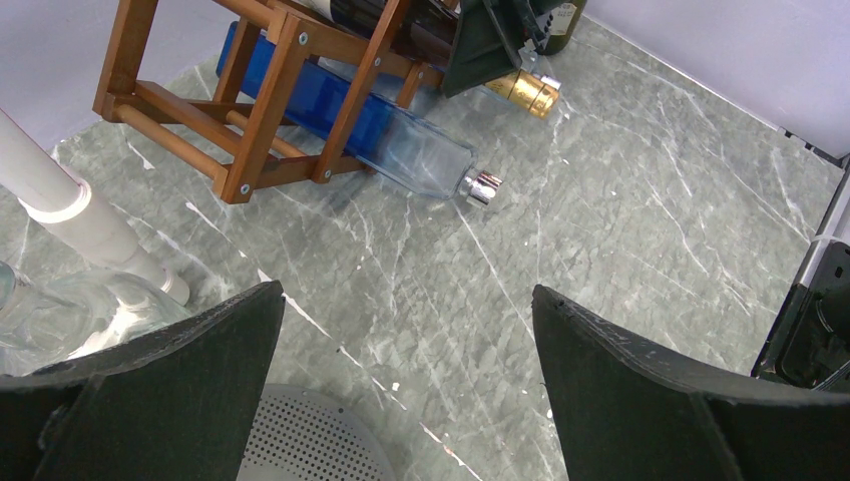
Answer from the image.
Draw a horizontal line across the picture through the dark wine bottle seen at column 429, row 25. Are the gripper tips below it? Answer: yes
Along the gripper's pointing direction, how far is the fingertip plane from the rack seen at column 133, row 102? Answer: 19.3 centimetres
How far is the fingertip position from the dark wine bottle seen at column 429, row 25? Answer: 31.7 centimetres
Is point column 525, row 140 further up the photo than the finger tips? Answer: yes
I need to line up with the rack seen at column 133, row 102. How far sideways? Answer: left 20.7 centimetres
